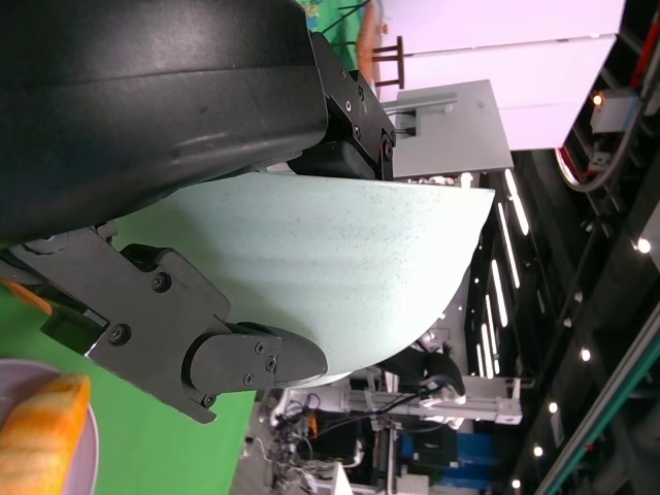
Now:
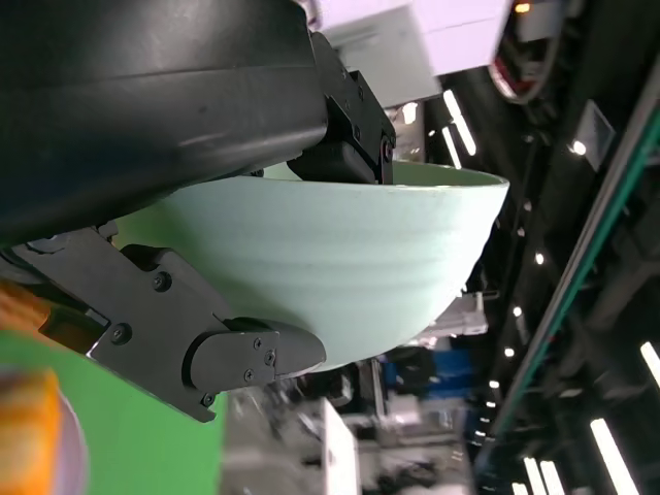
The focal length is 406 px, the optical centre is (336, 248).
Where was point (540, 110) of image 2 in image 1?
[604, 202]
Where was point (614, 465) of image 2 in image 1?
out of view
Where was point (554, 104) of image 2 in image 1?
[619, 198]
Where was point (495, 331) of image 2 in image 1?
[526, 424]
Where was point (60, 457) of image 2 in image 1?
[71, 475]
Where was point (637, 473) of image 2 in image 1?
out of view
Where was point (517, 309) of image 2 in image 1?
[553, 405]
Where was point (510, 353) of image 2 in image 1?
[540, 452]
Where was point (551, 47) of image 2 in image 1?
[622, 141]
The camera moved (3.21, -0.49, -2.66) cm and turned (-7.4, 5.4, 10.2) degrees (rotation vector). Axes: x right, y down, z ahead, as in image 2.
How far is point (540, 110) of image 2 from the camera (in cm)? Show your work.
In image 1: (604, 202)
Lens distortion: small
Without the rotation = (604, 202) rotated by (7.4, -5.4, -10.2) degrees = (543, 109)
Parallax in x = 543 - 540 = 3 px, too small to triangulate
Depth by eye ~ 529.4 cm
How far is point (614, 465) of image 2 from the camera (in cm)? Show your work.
In image 1: out of view, so can't triangulate
Depth by eye ~ 470.1 cm
